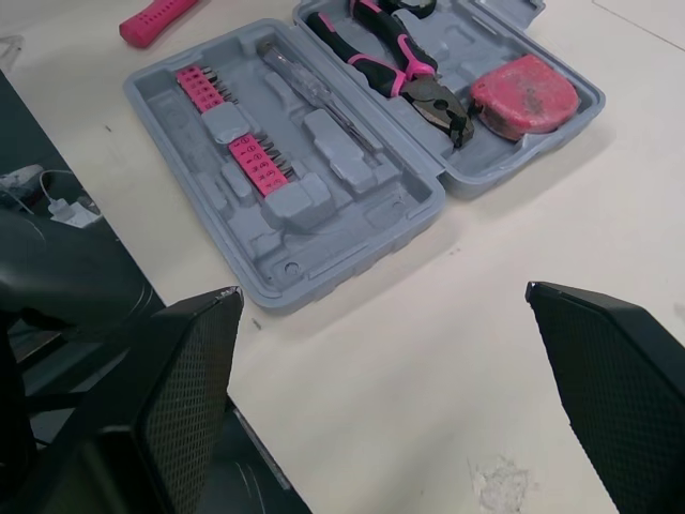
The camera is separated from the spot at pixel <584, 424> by 8.0 centimeters.
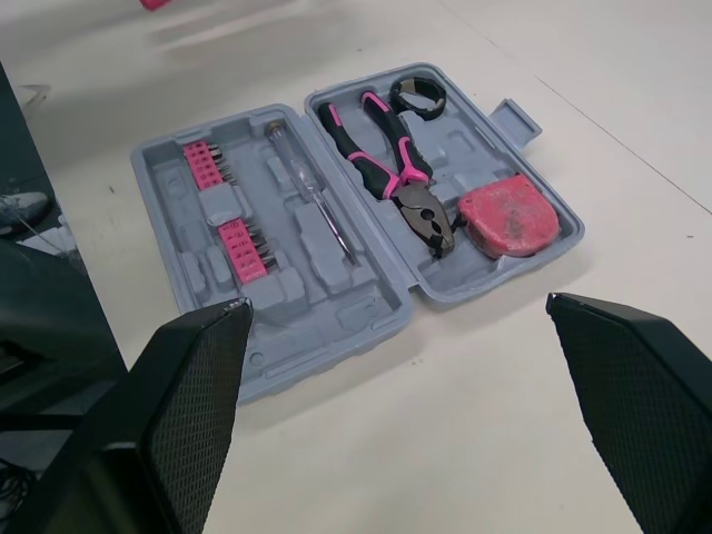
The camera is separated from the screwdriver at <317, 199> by 29.9 centimeters.
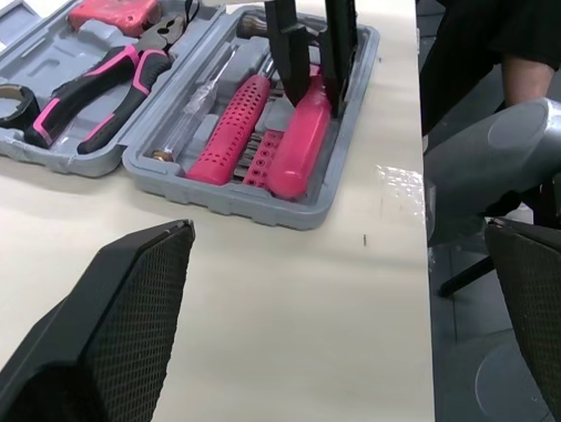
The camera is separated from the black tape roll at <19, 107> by 27.4 centimeters.
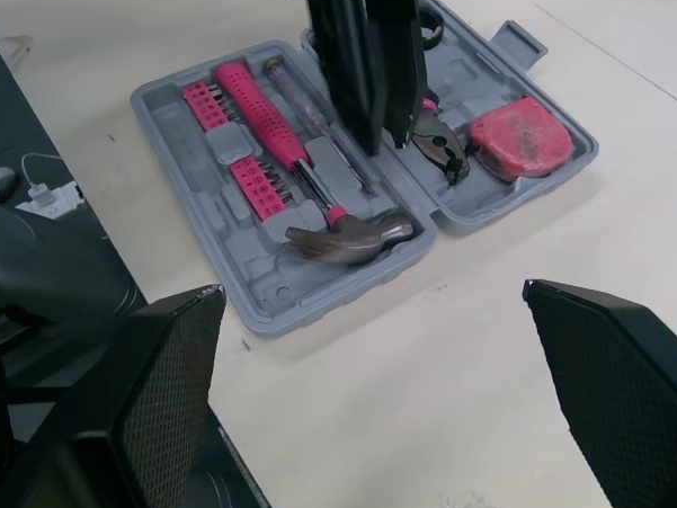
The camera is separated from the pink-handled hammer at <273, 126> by 29.3 centimeters.
